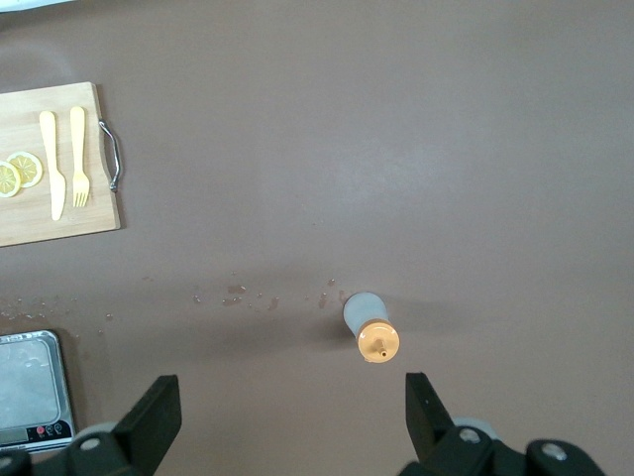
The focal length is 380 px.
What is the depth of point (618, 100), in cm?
62.5
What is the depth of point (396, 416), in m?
0.659
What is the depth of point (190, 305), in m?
0.647
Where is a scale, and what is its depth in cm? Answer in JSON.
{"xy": [36, 416], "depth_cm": 61.9}
